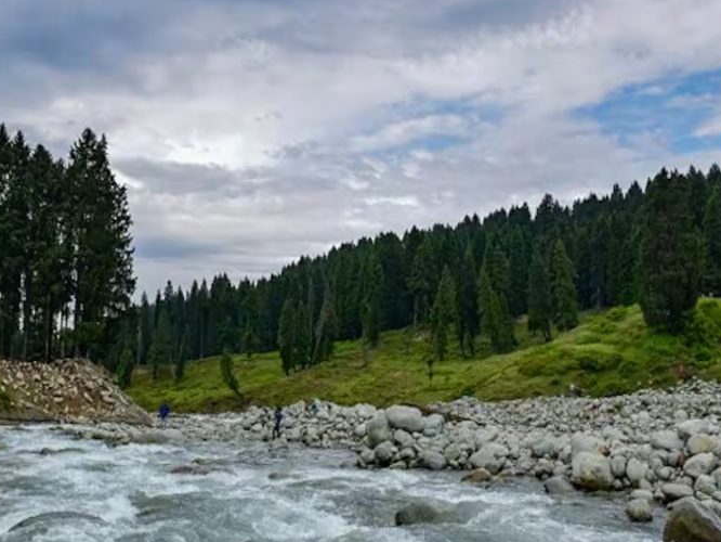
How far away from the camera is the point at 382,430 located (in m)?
32.7

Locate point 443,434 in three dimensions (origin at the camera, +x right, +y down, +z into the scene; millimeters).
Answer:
(3660, 7220, 33387)

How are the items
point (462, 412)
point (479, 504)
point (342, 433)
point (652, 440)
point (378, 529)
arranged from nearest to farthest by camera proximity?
point (378, 529) → point (479, 504) → point (652, 440) → point (342, 433) → point (462, 412)

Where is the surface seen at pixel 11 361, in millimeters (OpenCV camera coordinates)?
(-20719, 5366, 43927)

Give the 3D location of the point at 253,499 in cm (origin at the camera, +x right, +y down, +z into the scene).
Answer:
(-306, 653, 2141)

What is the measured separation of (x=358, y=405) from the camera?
164 feet

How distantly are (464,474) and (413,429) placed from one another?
624 centimetres

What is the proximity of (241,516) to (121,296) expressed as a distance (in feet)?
130

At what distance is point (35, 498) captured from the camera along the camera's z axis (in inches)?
792

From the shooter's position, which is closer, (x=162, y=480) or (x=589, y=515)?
(x=589, y=515)

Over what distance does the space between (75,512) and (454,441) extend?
17.1 metres

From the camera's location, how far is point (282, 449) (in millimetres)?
37223

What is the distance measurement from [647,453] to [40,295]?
41358mm

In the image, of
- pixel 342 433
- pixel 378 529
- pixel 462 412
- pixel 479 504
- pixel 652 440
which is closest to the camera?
pixel 378 529

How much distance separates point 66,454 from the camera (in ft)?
94.6

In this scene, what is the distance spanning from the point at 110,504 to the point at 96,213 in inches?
1486

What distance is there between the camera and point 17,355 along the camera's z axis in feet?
248

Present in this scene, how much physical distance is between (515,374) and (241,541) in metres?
49.2

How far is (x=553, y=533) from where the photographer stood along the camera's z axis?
17.6 meters

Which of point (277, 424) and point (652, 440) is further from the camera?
point (277, 424)

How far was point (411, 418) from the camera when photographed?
34.1 meters

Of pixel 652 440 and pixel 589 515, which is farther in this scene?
pixel 652 440

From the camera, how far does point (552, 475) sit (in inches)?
1028
